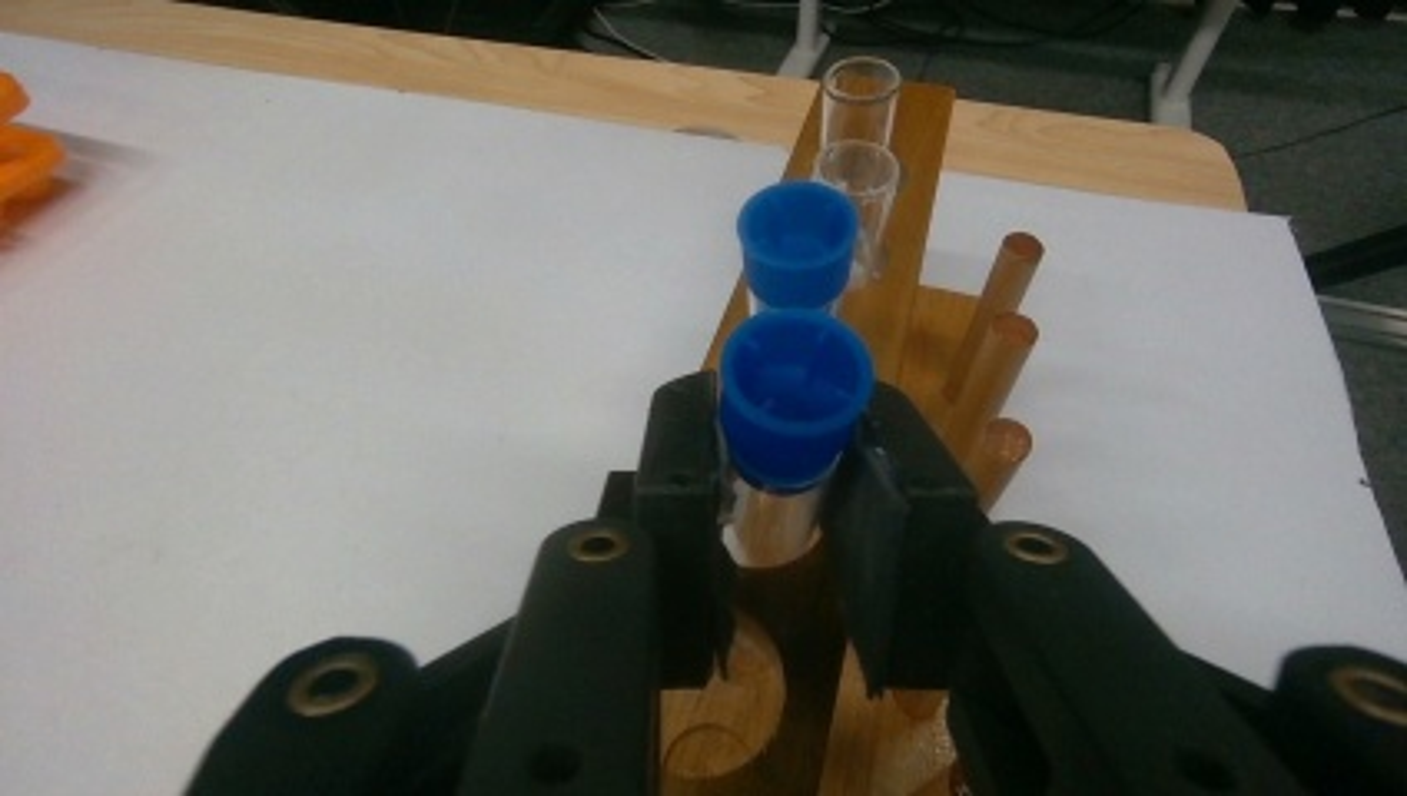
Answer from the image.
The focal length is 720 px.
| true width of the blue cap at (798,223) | 1.3 cm |
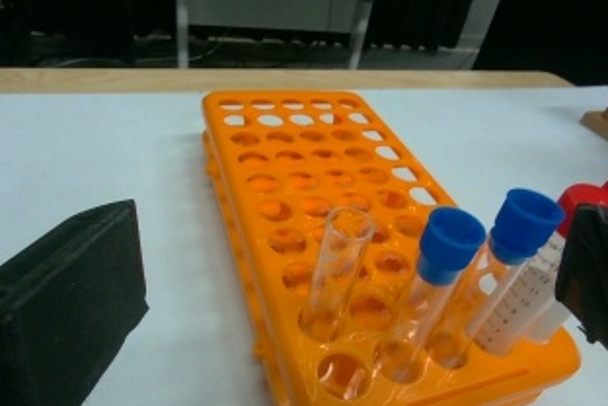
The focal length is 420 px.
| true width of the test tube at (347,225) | 1.3 cm |
